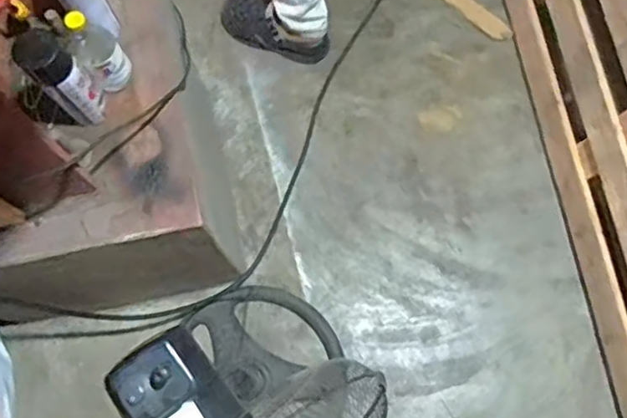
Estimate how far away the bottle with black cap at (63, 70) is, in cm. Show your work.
Opposite edges: (18, 34), (103, 120)
True span: about 18.0 cm
Apparent span = sqrt((103 - 18)^2 + (120 - 34)^2) = 121 px
Focal length: about 630 px
Distance from the camera = focal length * true span / apparent span = 630 * 18.0 / 121 = 93.7 cm
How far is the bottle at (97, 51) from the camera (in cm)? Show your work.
Opposite edges: (65, 13), (127, 86)
True span: about 14.6 cm
Apparent span = sqrt((127 - 65)^2 + (86 - 13)^2) = 96 px
Distance from the camera = focal length * true span / apparent span = 630 * 14.6 / 96 = 95.8 cm
